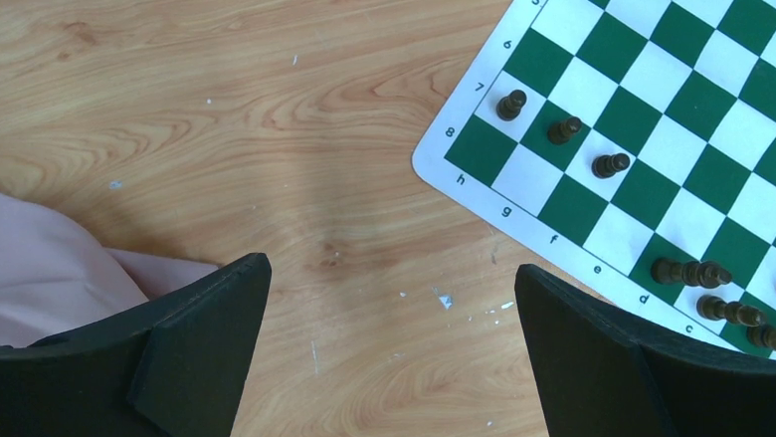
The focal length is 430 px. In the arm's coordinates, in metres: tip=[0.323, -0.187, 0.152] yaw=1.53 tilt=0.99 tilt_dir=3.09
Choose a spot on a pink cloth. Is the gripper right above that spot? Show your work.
Pink cloth: at (49, 283)
Going straight down, the gripper lands at: (386, 266)
Gap right in the image ≈ -0.162 m
Gap up in the image ≈ -0.013 m
Image right, in the arm's axes = (cos(yaw), sin(yaw)) = (cos(1.53), sin(1.53)) = (0.041, 0.999)
Image up, in the arm's axes = (-sin(yaw), cos(yaw)) = (-0.999, 0.041)
Move = gap right × image right + gap up × image up = -0.162 × (0.041, 0.999) + (-0.013) × (-0.999, 0.041) = (0.006, -0.162) m
Target = tip + move = (0.323, -0.187) + (0.006, -0.162) = (0.329, -0.349) m
Length of the move = √(0.006² + (-0.162)²) = 0.162 m
Lined up (within 0.02 m)? 0.162 ≥ 0.02, so no
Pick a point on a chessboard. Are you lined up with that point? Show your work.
Chessboard: at (615, 140)
Going straight down, the gripper lands at: (386, 266)
Gap right in the image ≈ 0.156 m
Gap up in the image ≈ 0.089 m
Image right, in the arm's axes = (cos(yaw), sin(yaw)) = (cos(1.53), sin(1.53)) = (0.041, 0.999)
Image up, in the arm's axes = (-sin(yaw), cos(yaw)) = (-0.999, 0.041)
Move = gap right × image right + gap up × image up = 0.156 × (0.041, 0.999) + 0.089 × (-0.999, 0.041) = (-0.083, 0.159) m
Target = tip + move = (0.323, -0.187) + (-0.083, 0.159) = (0.240, -0.028) m
Length of the move = √((-0.083)² + 0.159²) = 0.179 m
Lined up (within 0.02 m)? 0.179 ≥ 0.02, so no
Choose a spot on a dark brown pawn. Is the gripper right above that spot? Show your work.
Dark brown pawn: at (740, 315)
Going straight down, the gripper lands at: (386, 266)
Gap right in the image ≈ 0.217 m
Gap up in the image ≈ -0.025 m
Image right, in the arm's axes = (cos(yaw), sin(yaw)) = (cos(1.53), sin(1.53)) = (0.041, 0.999)
Image up, in the arm's axes = (-sin(yaw), cos(yaw)) = (-0.999, 0.041)
Move = gap right × image right + gap up × image up = 0.217 × (0.041, 0.999) + (-0.025) × (-0.999, 0.041) = (0.034, 0.216) m
Target = tip + move = (0.323, -0.187) + (0.034, 0.216) = (0.357, 0.029) m
Length of the move = √(0.034² + 0.216²) = 0.219 m
Lined up (within 0.02 m)? 0.219 ≥ 0.02, so no
